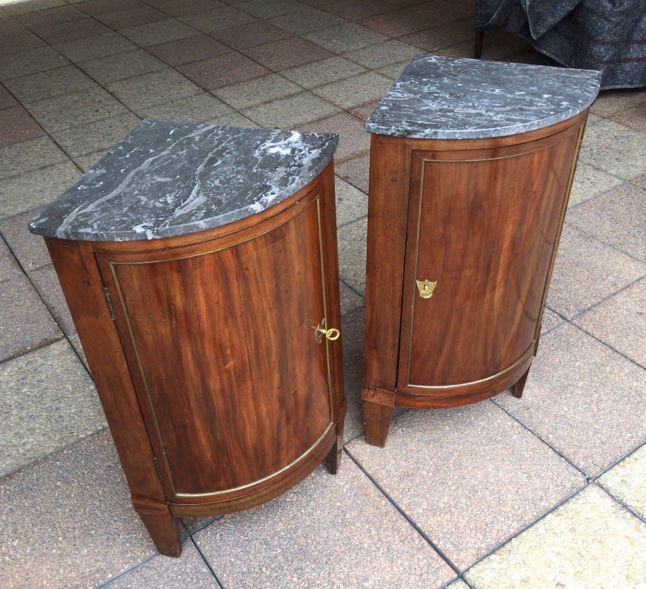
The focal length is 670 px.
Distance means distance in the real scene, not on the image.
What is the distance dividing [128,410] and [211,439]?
0.21 m

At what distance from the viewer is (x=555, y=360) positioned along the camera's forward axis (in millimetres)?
2467

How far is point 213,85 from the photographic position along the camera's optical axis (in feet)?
15.5

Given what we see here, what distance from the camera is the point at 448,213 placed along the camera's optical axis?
5.48ft

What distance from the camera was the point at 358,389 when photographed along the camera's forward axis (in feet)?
7.79

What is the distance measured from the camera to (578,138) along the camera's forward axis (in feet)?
5.72

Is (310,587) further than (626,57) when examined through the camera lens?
No

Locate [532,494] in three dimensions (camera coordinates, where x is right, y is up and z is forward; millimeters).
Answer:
(624, -598, 1999)

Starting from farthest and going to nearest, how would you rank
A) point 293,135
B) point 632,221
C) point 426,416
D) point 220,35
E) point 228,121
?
point 220,35 → point 228,121 → point 632,221 → point 426,416 → point 293,135

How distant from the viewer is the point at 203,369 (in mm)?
1510

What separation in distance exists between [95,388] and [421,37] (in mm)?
4105

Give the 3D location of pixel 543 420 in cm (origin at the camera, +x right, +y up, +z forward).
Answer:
(74, -42, 223)

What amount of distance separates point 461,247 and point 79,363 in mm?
1536

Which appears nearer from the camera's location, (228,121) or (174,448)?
(174,448)

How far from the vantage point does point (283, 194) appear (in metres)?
1.38

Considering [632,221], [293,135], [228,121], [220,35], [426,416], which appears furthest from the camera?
[220,35]

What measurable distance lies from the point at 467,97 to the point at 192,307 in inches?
35.1

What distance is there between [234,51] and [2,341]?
3.45 meters

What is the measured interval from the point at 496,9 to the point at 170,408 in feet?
13.3

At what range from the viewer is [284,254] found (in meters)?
1.47

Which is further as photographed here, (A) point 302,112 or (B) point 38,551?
(A) point 302,112

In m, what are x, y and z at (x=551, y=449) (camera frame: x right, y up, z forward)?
(0.73, -0.49, 2.13)

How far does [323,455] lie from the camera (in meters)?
1.92
